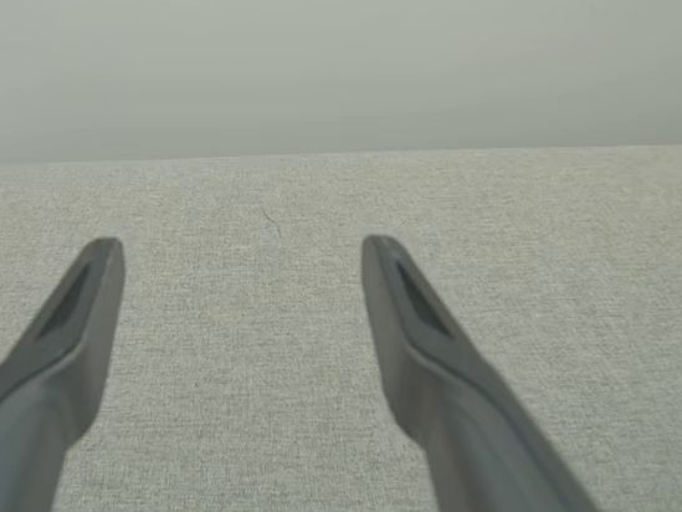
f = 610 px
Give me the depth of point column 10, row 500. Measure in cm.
6.1 centimeters
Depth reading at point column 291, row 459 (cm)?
25.6 centimeters
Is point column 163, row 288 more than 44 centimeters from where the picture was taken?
no
